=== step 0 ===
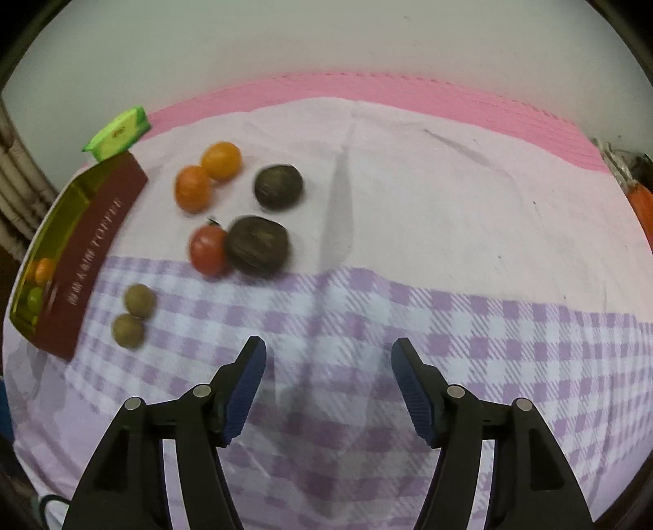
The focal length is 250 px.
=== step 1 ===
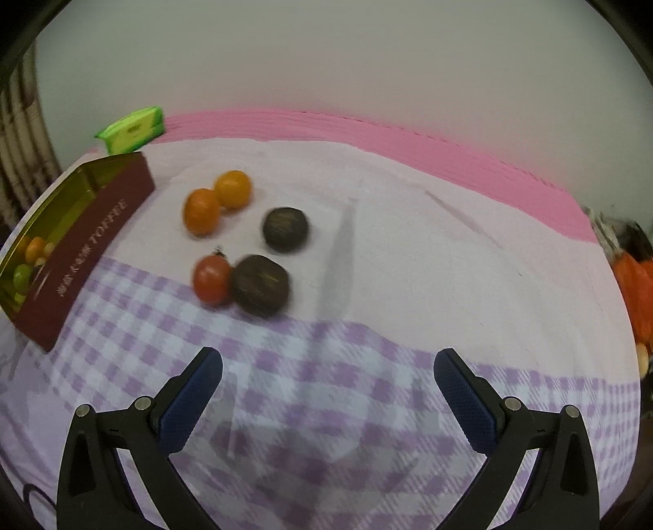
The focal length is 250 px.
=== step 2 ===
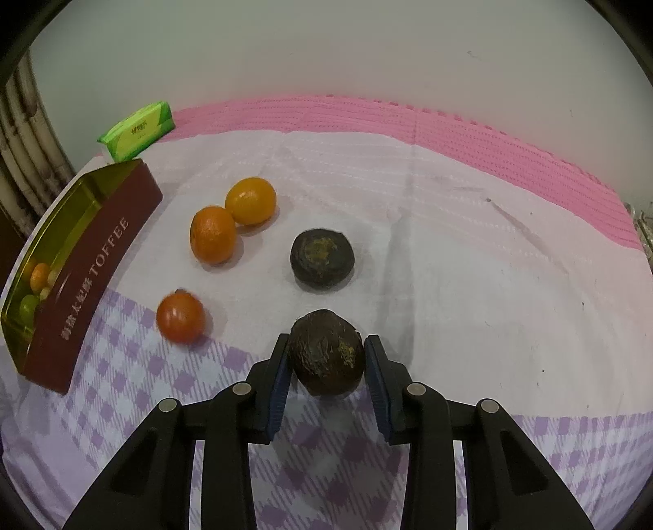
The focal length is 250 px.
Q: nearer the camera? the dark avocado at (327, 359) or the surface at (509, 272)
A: dark avocado at (327, 359)
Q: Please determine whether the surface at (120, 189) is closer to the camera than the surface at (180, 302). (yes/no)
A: no
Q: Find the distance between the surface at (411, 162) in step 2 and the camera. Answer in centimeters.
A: 21.3
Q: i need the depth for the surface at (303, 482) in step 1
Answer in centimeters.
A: 9.5
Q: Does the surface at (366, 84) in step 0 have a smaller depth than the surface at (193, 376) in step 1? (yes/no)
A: no
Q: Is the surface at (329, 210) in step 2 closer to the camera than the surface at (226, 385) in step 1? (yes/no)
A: no
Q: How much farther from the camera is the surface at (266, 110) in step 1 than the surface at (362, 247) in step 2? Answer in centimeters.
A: 22.9
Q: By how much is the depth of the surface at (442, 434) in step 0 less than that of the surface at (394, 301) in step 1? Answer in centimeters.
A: 11.2
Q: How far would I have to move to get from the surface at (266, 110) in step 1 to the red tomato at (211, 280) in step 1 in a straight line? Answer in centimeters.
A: 41.1
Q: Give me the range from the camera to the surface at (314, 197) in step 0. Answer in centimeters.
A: 18.1
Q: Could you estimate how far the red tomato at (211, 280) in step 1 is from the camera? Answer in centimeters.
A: 14.0
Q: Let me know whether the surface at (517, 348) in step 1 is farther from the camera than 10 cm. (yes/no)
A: yes
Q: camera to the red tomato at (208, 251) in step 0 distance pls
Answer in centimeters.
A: 13.6
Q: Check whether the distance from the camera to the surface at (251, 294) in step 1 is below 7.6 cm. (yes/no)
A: no
